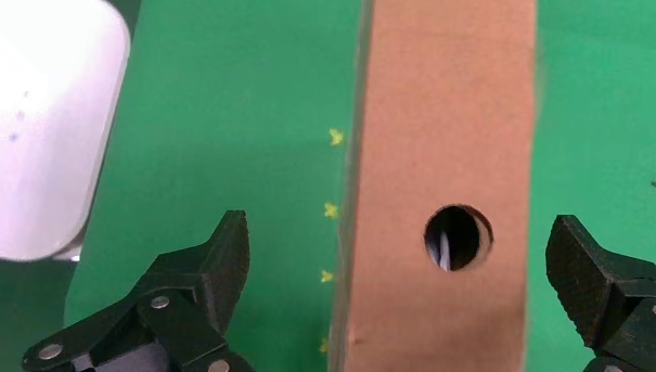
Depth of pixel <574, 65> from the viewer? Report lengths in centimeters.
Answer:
37cm
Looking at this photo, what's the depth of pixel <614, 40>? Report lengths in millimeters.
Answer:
371mm
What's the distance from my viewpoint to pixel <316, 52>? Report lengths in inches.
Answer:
15in
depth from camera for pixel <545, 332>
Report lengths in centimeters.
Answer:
34cm
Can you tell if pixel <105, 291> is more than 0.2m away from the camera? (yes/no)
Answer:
Yes
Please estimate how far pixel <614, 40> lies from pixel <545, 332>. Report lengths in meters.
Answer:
0.24m
